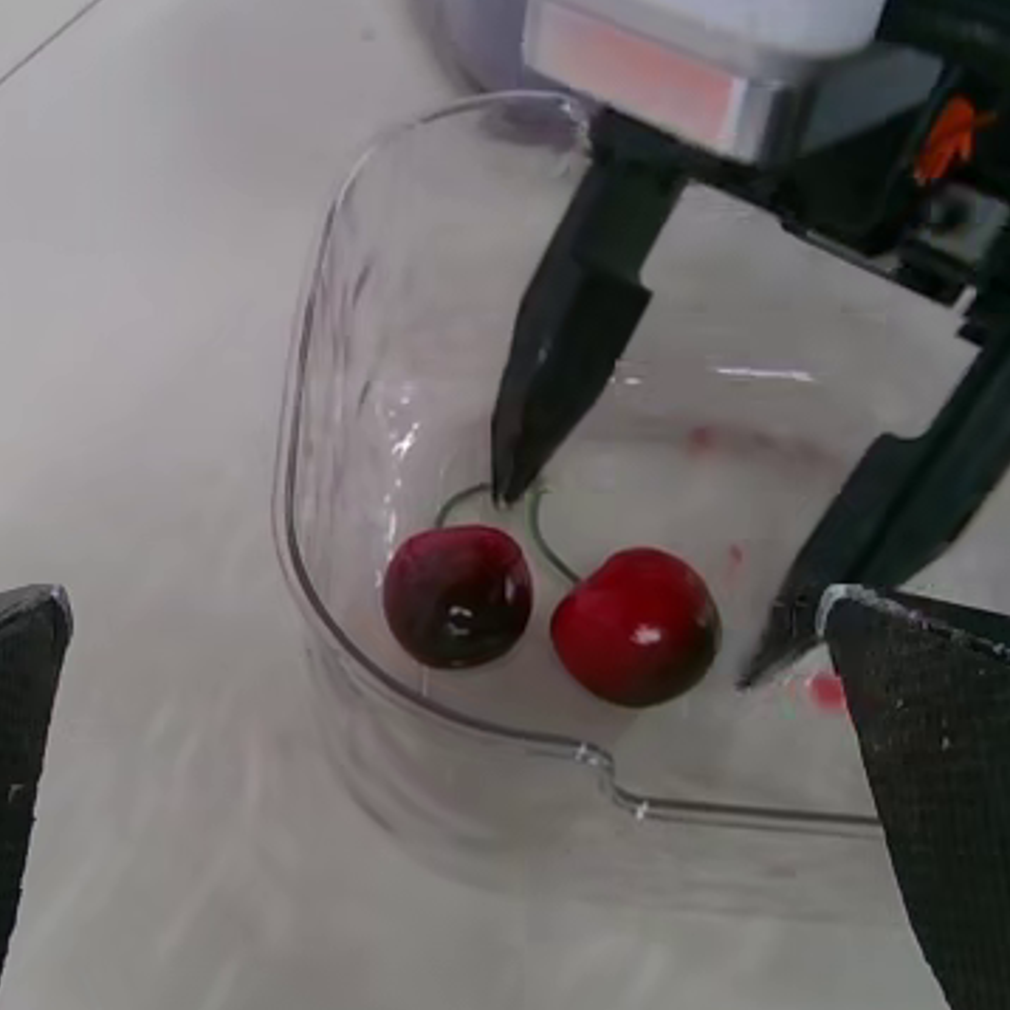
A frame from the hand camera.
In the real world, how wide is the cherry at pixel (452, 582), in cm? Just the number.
3.0
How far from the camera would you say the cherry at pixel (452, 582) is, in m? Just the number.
0.221
